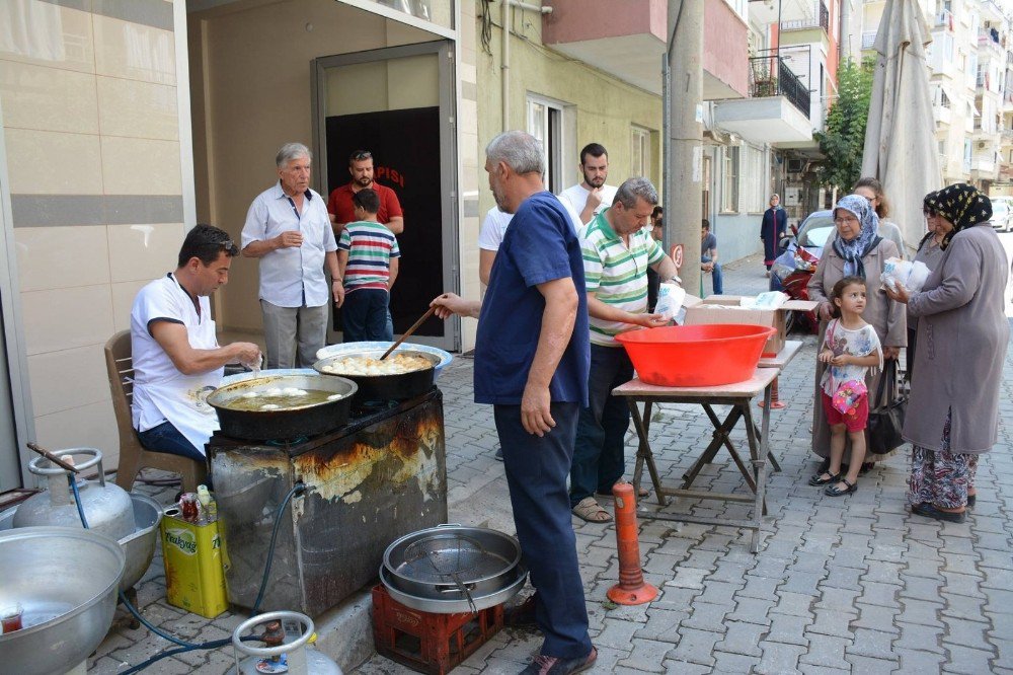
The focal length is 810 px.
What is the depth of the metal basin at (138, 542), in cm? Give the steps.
Endpoints: (146, 495), (124, 591)
Actual span ~ 39.9 cm
Span in the image = sqrt((146 - 124)**2 + (591 - 495)**2) = 98 px
Distance = focal length * actual span / span in the image = 810 * 39.9 / 98 = 329.8 cm
